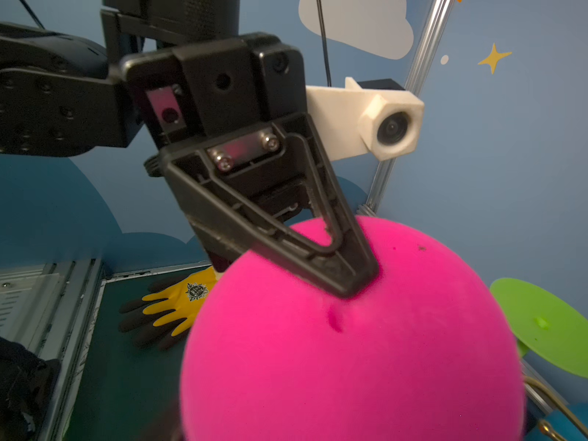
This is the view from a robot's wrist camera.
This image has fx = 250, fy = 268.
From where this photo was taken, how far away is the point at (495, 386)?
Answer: roughly 58 mm
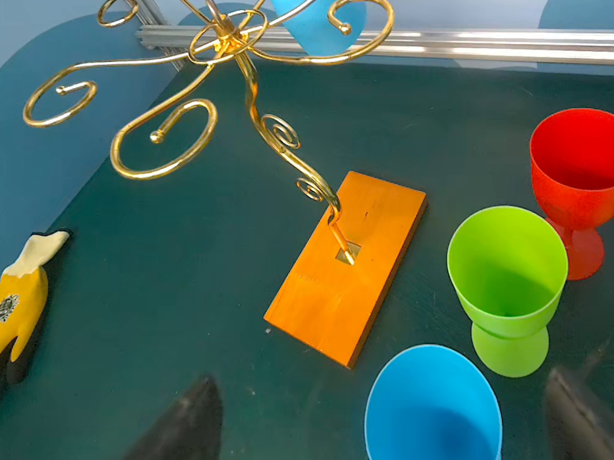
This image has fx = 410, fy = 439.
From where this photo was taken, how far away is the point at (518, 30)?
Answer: roughly 504 mm
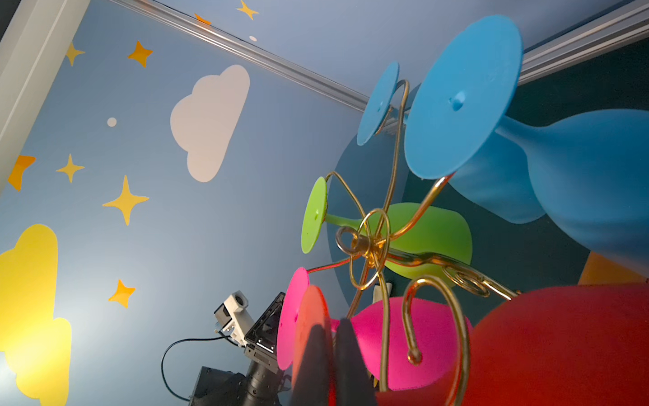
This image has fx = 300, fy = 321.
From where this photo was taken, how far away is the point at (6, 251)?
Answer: roughly 711 mm
